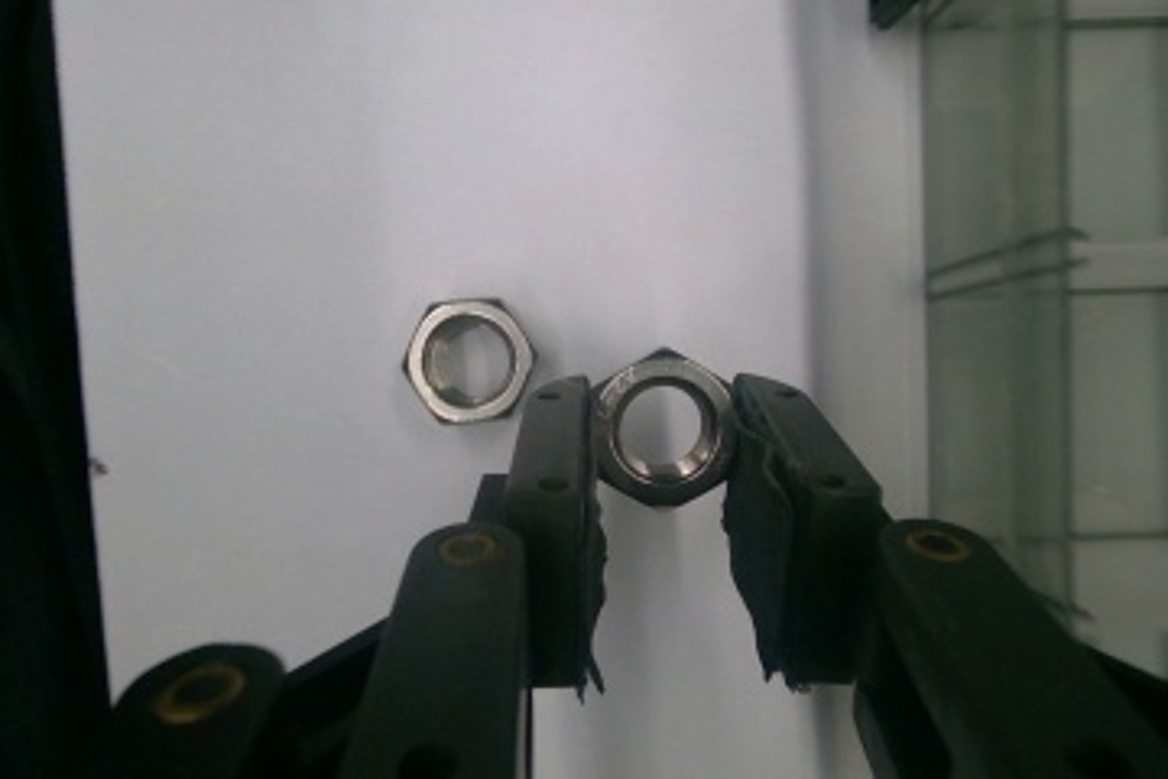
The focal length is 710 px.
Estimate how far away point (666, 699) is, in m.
0.133
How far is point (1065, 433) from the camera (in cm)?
13.0
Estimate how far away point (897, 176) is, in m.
0.129
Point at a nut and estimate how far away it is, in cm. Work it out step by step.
Pixel: (452, 316)
Edge pixels: (403, 361), (533, 361)
Size in the image = 533 − 403 = 130 px
Physical size ≈ 2.1 cm
Depth = focal length × physical size / size in the image = 710 × 2.1 / 130 = 11.5 cm
